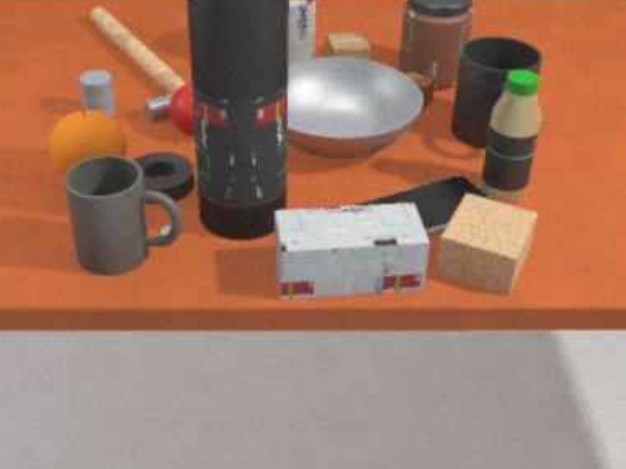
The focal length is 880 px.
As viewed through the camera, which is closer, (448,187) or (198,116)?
(198,116)

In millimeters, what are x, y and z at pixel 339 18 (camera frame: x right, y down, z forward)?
(38, -315, 1271)

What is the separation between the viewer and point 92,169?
806 millimetres

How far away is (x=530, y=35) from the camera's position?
1.241 meters

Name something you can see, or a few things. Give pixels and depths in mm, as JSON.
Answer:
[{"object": "bottle", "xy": [512, 139], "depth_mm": 868}, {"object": "mug", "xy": [113, 218], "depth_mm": 768}]

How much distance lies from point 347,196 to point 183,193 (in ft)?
0.557

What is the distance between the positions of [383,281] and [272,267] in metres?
0.107

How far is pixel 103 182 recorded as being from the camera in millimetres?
820

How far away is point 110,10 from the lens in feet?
4.190

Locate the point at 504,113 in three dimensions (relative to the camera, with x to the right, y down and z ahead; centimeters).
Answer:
(18.6, -11.8, 86.1)

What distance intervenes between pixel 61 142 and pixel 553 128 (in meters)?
0.561

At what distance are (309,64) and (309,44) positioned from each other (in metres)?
0.070

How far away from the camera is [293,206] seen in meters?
0.900

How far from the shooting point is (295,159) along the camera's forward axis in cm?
97.0

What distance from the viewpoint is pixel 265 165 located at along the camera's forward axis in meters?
0.809

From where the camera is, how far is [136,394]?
173.7cm
